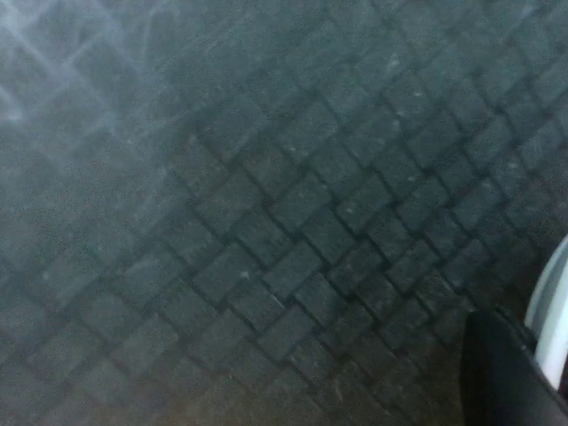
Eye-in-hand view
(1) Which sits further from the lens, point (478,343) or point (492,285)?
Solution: point (492,285)
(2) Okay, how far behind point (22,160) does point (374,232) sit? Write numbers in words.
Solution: two centimetres
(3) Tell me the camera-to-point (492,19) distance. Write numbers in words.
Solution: eleven centimetres
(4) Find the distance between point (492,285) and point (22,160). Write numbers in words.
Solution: eleven centimetres
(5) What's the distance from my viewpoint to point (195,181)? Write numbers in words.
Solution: ten centimetres
